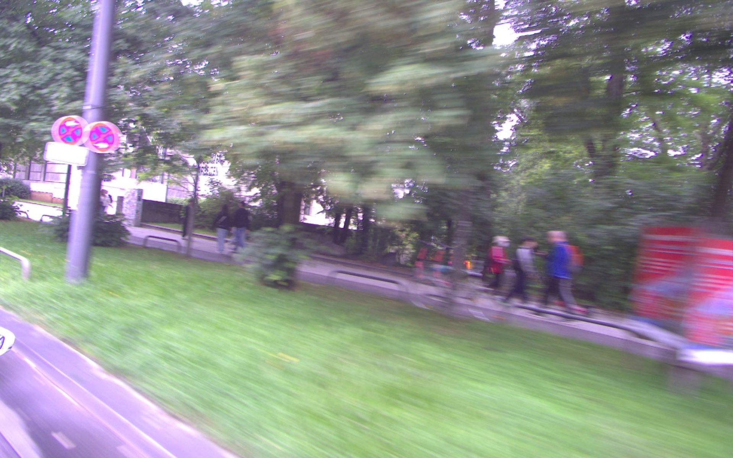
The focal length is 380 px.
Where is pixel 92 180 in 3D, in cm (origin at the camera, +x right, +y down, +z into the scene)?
(-385, -79, 526)

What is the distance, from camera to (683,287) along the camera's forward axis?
3.87m

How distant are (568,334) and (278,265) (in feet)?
16.8

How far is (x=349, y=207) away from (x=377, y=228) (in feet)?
34.9

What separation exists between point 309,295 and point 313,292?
5.3 inches

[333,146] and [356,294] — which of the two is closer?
[333,146]

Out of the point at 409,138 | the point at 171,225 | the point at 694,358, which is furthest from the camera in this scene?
the point at 171,225

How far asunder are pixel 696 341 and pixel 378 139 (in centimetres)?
365

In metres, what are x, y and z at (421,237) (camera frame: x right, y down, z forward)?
(1.89, -0.06, 13.40)

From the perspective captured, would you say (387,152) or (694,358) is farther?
(694,358)

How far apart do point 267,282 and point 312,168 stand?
133 inches

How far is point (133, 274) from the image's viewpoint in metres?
6.26

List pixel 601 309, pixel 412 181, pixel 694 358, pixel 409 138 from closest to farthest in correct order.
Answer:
1. pixel 409 138
2. pixel 412 181
3. pixel 694 358
4. pixel 601 309

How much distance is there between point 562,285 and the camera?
7549 millimetres

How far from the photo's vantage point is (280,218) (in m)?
20.8

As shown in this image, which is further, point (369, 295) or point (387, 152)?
point (369, 295)

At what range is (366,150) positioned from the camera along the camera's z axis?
3274 mm

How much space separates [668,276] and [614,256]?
665 centimetres

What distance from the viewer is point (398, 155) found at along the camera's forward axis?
9.81 feet

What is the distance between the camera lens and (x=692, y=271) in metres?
3.72

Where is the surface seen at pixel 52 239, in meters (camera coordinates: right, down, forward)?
(-8.66, 0.01, 10.33)

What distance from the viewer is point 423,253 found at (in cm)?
1156

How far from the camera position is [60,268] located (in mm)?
6308
